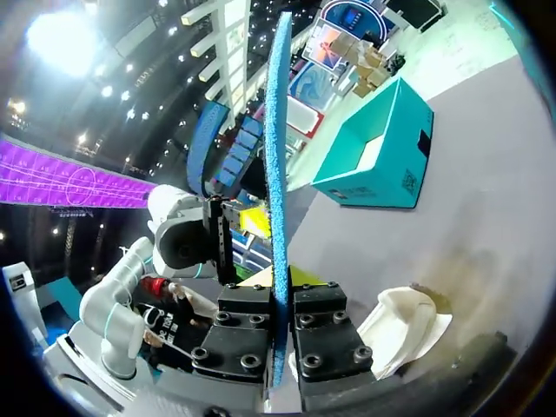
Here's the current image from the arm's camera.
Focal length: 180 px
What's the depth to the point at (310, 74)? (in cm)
It's about 629.1 centimeters away.
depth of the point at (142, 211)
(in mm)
6196 millimeters from the camera.
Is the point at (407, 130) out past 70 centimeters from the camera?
Nope
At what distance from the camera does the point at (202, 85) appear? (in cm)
Maybe 576.9 centimeters.
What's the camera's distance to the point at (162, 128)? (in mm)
Looks like 5459 millimeters.
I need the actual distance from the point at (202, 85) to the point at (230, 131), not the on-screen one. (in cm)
About 239.5 centimeters, straight-line.
